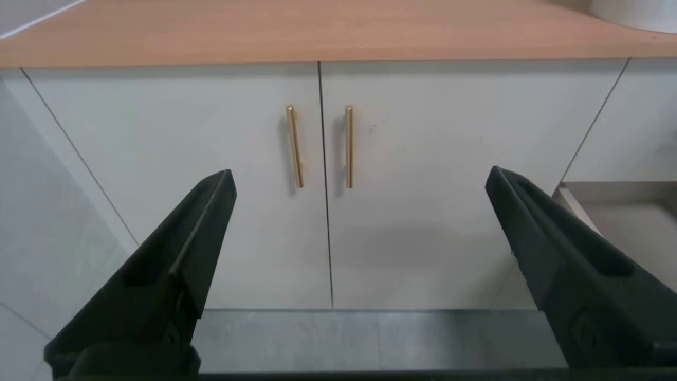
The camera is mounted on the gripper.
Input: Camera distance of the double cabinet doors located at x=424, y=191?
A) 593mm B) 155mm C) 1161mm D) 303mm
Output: A
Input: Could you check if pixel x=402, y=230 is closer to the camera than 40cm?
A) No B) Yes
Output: A
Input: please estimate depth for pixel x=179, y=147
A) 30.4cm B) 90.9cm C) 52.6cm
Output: C
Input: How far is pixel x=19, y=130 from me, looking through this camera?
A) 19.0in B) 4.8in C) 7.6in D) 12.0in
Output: A
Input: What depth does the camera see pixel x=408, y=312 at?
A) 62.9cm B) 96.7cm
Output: B
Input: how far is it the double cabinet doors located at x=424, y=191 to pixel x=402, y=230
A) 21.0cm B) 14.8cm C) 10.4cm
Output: C
